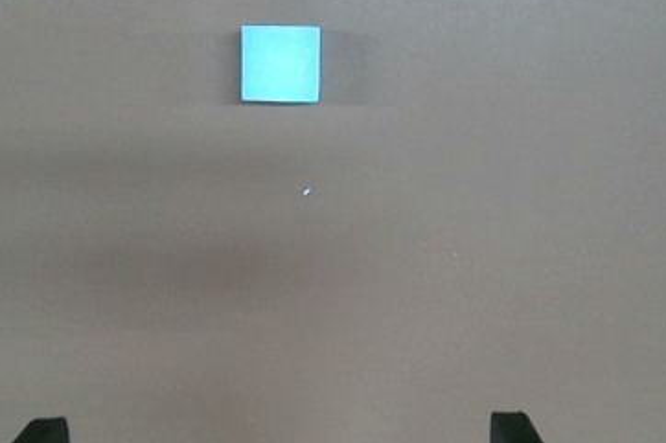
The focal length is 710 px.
How far from the camera would you say the light blue block at pixel (x=280, y=54) is, in cm? Roughly is fine. Leave out the unit. Answer: 56
How wide does the light blue block at pixel (x=280, y=54) measure, in cm? Roughly is fine. Leave out the unit. Answer: 6
